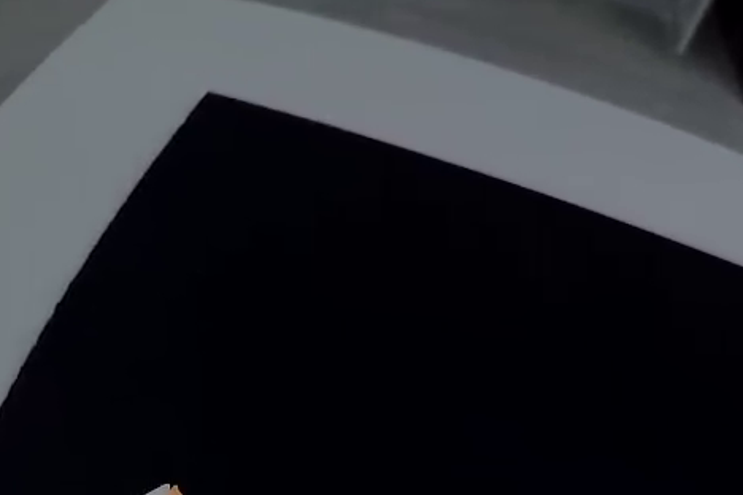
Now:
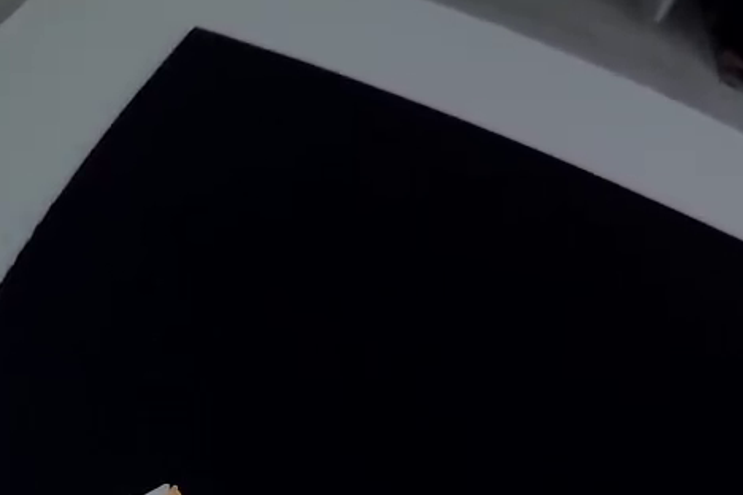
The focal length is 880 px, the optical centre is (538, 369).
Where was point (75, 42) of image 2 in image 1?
[86, 110]
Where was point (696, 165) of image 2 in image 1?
[724, 204]
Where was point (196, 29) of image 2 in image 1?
[208, 94]
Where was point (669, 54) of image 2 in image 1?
[694, 86]
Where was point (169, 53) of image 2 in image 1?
[182, 119]
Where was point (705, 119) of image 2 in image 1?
[732, 156]
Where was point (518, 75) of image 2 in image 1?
[540, 123]
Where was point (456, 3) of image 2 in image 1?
[477, 47]
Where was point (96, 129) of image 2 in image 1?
[111, 201]
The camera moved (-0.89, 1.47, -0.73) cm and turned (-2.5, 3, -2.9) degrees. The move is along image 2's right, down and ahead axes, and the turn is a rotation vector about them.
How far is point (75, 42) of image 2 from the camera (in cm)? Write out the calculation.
Match in image 1: (86, 110)
Lens distortion: too large to triangulate
Depth by eye ≈ 67.0 cm
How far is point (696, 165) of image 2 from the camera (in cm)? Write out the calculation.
Match in image 1: (724, 204)
Lens distortion: too large to triangulate
Depth by eye ≈ 97.4 cm
